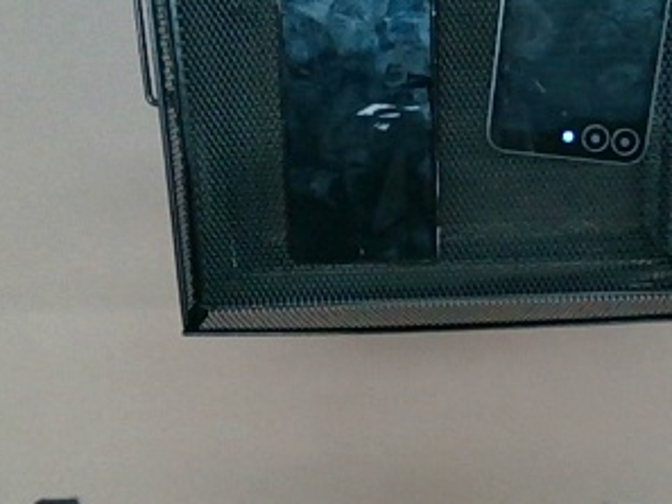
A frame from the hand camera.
| range to the spot at (374,389) | 0.58 meters |
| spatial distance the spot at (571,7) to the spot at (188,154) | 0.19 meters |
| est. distance the spot at (358,218) to the spot at (44,159) | 0.25 meters |
